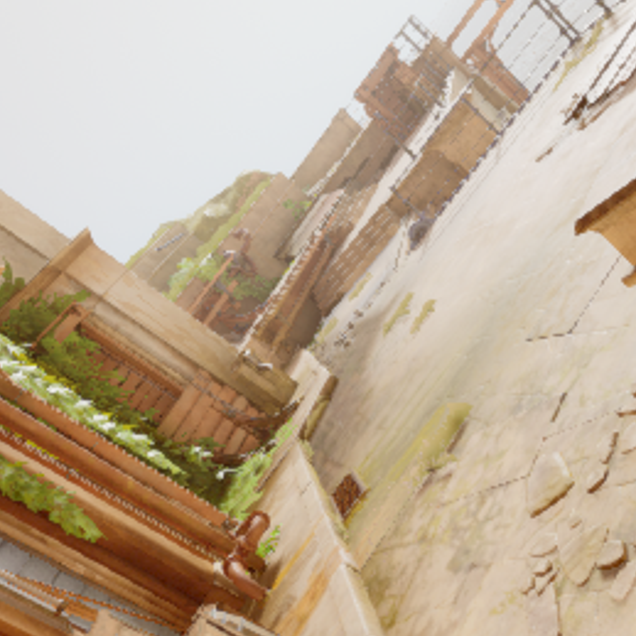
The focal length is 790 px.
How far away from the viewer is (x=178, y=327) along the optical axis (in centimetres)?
1561

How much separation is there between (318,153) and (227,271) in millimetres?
11327

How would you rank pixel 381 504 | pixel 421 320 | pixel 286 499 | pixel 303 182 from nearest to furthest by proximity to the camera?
pixel 381 504, pixel 286 499, pixel 421 320, pixel 303 182

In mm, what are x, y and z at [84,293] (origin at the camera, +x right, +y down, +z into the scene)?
(-3865, -226, 15091)

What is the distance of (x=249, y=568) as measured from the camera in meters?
9.12

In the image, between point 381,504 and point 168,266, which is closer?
point 381,504

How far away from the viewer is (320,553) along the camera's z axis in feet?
24.2

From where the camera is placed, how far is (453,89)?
80.7 ft

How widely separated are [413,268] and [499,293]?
570 centimetres

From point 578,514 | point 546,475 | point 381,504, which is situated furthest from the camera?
point 381,504

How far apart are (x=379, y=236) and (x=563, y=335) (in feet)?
46.3

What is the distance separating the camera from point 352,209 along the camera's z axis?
24.7 meters

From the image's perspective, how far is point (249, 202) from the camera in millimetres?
28037

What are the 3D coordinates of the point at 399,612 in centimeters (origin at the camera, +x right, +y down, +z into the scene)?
(56, 211, 537)

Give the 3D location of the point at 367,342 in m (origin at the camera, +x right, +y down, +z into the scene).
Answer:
(0.87, 0.47, 13.53)

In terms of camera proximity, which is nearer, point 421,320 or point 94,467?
point 94,467

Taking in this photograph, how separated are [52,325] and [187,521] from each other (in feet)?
20.9

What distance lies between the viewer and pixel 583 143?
9.71 metres

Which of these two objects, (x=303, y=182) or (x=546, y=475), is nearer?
(x=546, y=475)

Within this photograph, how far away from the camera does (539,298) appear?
734 centimetres

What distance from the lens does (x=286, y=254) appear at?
26298 mm

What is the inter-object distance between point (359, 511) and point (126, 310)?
8555 mm

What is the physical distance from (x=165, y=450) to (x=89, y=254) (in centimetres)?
414
